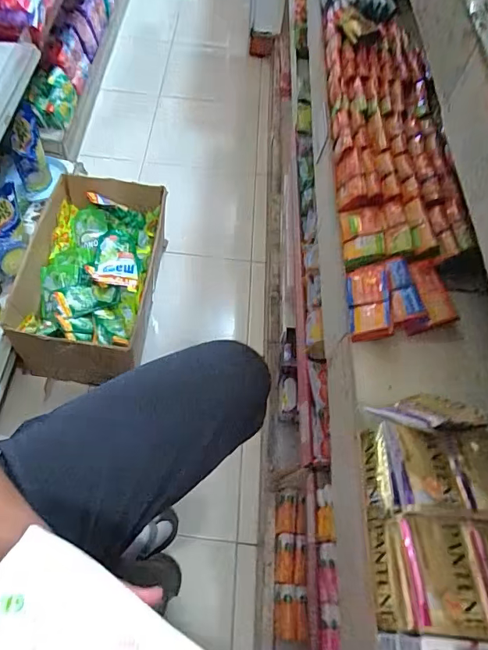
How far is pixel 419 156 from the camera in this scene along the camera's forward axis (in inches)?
29.10

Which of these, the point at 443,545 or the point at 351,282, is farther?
the point at 351,282

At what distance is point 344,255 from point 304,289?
230 millimetres

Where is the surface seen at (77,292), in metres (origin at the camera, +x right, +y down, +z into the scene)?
(-0.419, -0.079, 1.046)

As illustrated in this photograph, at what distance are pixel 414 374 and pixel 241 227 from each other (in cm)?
147.9

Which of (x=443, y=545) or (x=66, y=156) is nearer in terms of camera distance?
(x=443, y=545)

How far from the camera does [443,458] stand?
0.460 meters

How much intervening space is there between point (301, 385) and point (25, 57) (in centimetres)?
97.1

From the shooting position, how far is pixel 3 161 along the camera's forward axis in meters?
1.129

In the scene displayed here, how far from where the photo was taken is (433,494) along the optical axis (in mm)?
424

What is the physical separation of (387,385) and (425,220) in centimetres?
25.7

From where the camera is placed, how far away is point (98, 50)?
152.5cm

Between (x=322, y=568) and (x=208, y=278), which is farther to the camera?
(x=208, y=278)

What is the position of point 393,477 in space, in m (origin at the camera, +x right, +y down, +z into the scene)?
(0.146, 0.154, 0.448)

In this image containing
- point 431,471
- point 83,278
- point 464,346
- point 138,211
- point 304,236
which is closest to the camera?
point 431,471

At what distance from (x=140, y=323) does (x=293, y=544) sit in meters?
0.580

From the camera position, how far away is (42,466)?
44.0 centimetres

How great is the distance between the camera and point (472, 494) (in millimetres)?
438

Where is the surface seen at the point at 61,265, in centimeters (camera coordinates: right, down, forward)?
(-46.5, -14.7, 105.6)

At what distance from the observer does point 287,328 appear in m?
1.017

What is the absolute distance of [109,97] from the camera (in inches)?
68.91

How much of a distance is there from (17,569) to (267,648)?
704mm

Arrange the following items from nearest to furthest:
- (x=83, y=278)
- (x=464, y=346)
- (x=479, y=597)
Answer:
(x=479, y=597) → (x=464, y=346) → (x=83, y=278)
